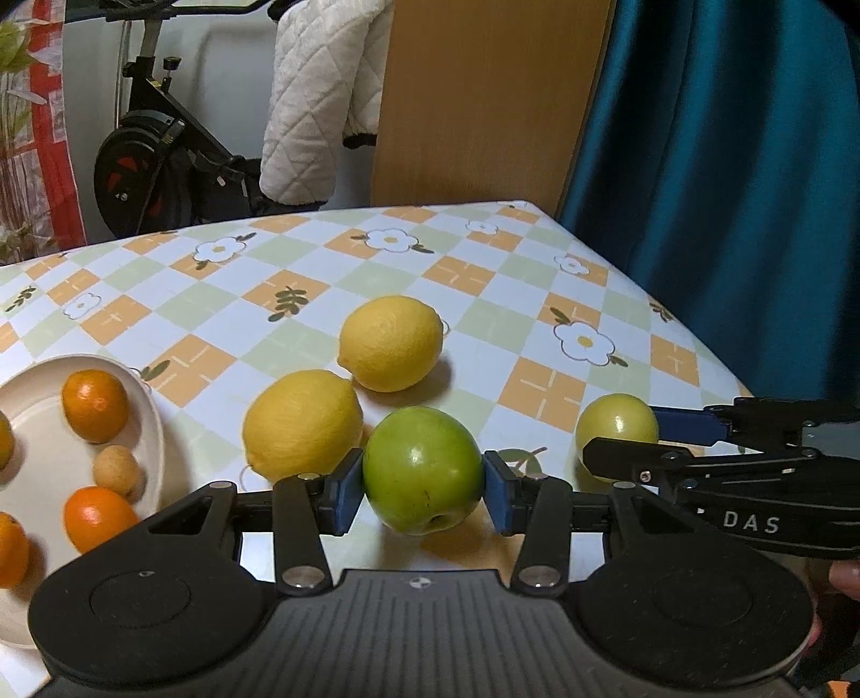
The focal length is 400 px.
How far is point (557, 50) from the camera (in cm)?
42.3
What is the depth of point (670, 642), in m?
0.037
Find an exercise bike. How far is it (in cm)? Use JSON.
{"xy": [162, 173], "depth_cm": 89.4}
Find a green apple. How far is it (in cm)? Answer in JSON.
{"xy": [422, 471], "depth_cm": 12.7}
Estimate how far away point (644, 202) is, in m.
0.476
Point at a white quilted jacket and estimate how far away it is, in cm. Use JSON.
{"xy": [332, 44], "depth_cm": 54.1}
